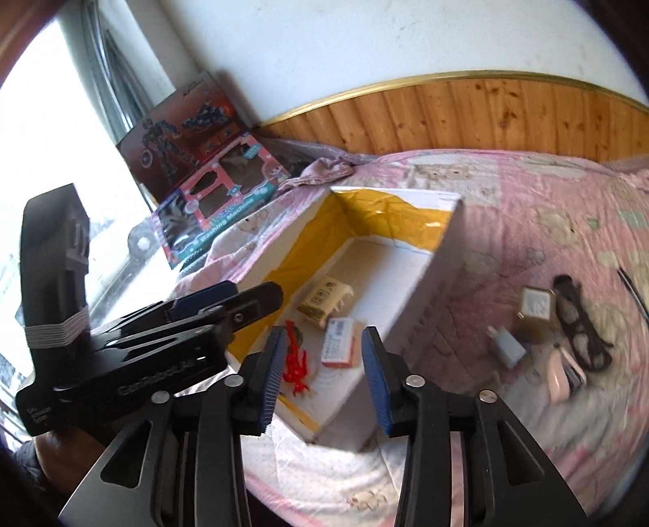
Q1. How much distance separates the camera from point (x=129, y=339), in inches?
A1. Somewhere near 3.3 inches.

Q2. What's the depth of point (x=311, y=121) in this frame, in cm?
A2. Around 71.4 centimetres.

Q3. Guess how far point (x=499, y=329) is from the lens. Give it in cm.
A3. The camera is 24.5 centimetres from point (x=499, y=329).

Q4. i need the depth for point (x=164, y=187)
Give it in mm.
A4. Around 760 millimetres.

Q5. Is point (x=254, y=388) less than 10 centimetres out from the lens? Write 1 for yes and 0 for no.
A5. 1

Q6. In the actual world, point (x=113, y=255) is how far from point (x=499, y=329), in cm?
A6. Roughly 490.4 centimetres in a straight line.

